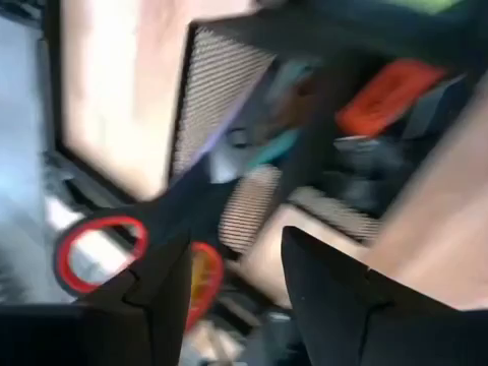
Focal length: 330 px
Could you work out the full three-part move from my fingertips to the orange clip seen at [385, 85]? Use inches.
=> 3.2 inches to the right; 1.8 inches up; 3.2 inches forward
